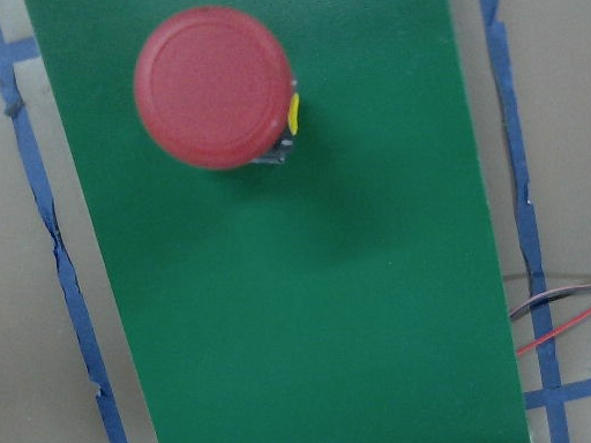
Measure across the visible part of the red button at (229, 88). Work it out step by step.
Real span ≈ 4.2 cm
Opposite edges: (135, 88), (292, 88)
Span in the image = 292 − 135 = 157 px
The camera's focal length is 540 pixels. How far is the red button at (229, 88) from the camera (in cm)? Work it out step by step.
Depth = focal length × real span / span in the image = 540 × 4.2 / 157 = 14.4 cm
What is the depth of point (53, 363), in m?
0.292
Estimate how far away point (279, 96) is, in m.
0.143
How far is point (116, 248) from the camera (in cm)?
20.7
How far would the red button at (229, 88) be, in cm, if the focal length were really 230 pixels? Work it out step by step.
Depth = focal length × real span / span in the image = 230 × 4.2 / 157 = 6.2 cm
